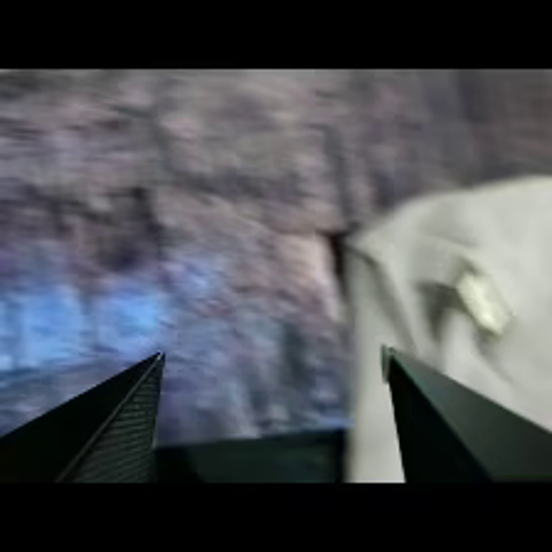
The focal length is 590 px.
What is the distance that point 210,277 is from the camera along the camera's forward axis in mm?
369

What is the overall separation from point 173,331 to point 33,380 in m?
0.089

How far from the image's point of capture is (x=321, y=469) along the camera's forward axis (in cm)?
39.1

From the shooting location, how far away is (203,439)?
1.237 feet

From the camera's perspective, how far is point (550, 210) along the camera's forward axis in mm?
405

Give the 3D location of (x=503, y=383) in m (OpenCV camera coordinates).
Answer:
(0.166, 0.066, 0.398)

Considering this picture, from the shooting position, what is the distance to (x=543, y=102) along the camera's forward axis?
40.1cm

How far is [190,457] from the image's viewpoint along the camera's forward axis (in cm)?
37.7

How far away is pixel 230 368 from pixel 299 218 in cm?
10.5

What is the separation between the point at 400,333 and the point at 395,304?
2.0cm

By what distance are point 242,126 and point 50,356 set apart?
7.17 inches

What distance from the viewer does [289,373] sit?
382 millimetres

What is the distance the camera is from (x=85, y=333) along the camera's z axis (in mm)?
359

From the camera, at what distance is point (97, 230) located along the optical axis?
0.356 metres

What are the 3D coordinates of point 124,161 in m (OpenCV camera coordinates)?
(-0.080, -0.075, 0.355)

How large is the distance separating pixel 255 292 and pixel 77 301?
10.8 cm

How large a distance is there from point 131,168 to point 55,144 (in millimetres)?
46

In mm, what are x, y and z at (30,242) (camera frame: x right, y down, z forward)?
(-134, -25, 351)
